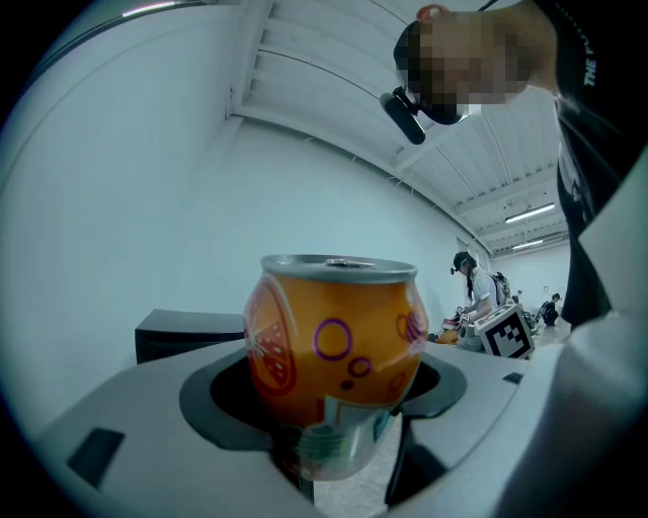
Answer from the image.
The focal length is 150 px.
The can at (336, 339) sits 6 cm from the camera.
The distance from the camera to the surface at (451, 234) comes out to 237 cm.
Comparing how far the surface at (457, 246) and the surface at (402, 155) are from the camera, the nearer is the surface at (402, 155).
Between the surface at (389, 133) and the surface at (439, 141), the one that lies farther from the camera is the surface at (389, 133).
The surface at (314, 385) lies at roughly 6 cm from the camera.
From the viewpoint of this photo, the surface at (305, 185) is 130 cm away.
